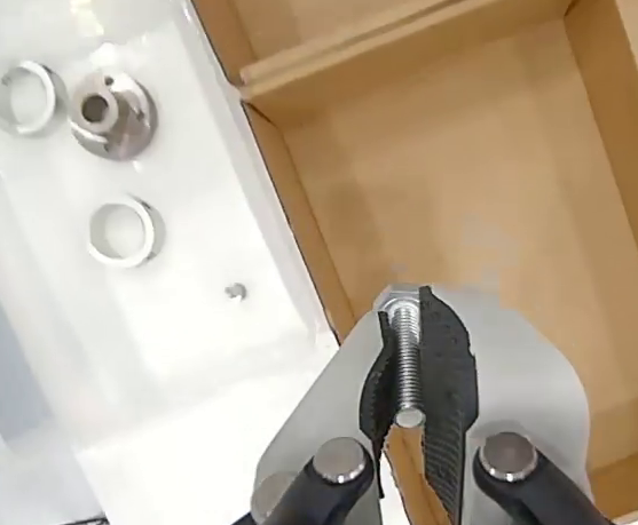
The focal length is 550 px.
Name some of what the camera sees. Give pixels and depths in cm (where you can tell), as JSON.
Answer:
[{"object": "flanged hub", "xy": [111, 110], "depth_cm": 39.3}, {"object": "threaded bolt", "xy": [403, 374]}]

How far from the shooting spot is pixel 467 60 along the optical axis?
366 mm

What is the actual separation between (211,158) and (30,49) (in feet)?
0.458

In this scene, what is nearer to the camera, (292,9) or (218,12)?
(218,12)

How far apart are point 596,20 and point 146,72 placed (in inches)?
11.42

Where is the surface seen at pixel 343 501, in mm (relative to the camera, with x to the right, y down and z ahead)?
(2, 35, 79)

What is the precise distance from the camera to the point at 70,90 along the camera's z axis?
0.424 meters

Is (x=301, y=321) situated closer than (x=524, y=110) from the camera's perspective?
No

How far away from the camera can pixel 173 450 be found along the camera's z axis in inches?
16.64

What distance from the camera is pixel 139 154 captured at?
0.416 metres

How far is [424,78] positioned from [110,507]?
38.2cm

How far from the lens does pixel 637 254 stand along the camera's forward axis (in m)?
0.343

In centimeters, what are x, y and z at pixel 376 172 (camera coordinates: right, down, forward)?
(3.4, -6.1, 38.2)

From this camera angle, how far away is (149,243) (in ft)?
1.326

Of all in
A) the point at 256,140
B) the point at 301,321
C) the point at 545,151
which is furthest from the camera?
the point at 301,321

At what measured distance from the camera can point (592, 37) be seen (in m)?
0.322

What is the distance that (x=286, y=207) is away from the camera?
0.323 m

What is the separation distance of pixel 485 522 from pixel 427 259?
30.3 centimetres
